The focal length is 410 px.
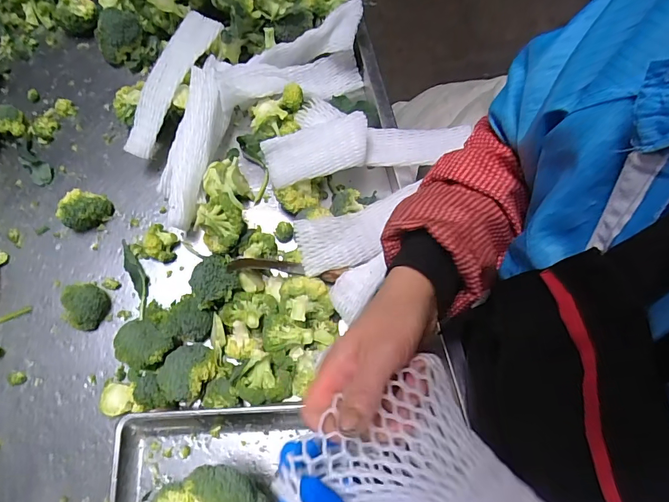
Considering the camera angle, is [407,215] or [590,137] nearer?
[590,137]

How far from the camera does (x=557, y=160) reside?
268mm

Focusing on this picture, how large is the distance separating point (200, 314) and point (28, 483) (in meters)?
0.288

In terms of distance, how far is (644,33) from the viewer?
218 mm

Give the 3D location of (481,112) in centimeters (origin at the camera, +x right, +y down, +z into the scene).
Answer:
(20.1, -19.1, 58.2)

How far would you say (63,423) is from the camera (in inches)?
19.65

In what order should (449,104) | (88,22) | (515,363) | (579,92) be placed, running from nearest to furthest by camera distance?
(579,92) → (515,363) → (88,22) → (449,104)

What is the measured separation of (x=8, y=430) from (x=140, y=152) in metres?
0.395

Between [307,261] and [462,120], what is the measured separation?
311 mm

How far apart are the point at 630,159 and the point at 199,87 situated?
518mm

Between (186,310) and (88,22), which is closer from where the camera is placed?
(186,310)

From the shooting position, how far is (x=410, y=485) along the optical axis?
24.5 centimetres

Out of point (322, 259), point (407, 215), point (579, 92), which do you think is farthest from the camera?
point (322, 259)

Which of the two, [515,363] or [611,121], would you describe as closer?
[611,121]

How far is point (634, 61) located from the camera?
0.727 ft

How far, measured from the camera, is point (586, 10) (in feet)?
0.955

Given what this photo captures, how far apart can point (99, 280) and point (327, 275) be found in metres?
0.320

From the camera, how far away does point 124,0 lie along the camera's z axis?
678 millimetres

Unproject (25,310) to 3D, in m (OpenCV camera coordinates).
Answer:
(-0.424, 0.082, 0.541)

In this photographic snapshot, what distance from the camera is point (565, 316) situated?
268 mm

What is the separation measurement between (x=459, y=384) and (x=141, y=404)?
370 mm

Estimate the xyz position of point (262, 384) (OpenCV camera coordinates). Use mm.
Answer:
(-87, 158, 483)

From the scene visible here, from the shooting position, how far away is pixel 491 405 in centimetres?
45.1
